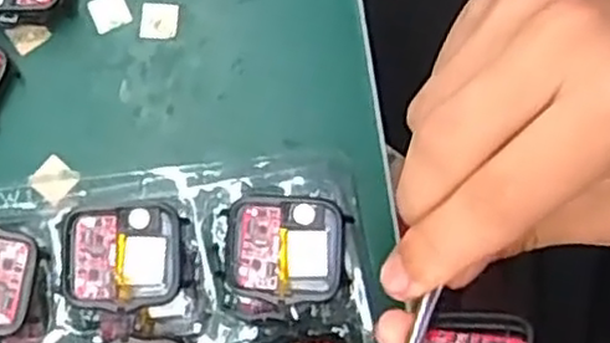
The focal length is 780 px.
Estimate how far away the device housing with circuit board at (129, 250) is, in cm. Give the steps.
Edges: (63, 256), (181, 256)
Physical span: about 4.3 cm
Span in the image = 181 - 63 = 118 px
Distance = focal length * physical span / span in the image = 780 * 4.3 / 118 = 28.4 cm
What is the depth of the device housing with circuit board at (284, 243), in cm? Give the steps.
Edges: (225, 252), (343, 252)
Physical span: about 4.4 cm
Span in the image = 343 - 225 = 118 px
Distance = focal length * physical span / span in the image = 780 * 4.4 / 118 = 29.1 cm
